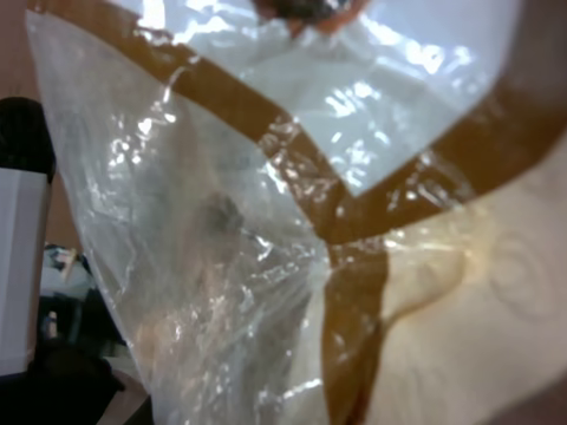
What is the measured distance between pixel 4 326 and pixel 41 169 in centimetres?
14.7

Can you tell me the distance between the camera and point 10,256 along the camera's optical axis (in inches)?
13.27

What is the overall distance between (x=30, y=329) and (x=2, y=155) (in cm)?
16.3

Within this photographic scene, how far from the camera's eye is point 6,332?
13.26 inches

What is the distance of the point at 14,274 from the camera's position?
340 mm

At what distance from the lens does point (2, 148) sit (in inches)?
12.80

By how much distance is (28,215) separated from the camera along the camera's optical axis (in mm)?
345

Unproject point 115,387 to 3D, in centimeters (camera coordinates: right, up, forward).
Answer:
(-17.3, -18.0, 38.6)

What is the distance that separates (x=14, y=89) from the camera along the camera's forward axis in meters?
0.775

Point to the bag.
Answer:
(285,213)

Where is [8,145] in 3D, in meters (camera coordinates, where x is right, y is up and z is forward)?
(-0.244, 0.059, 0.328)

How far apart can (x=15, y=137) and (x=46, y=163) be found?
0.107ft

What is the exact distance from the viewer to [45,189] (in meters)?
0.352

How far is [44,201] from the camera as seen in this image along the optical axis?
35.3 cm
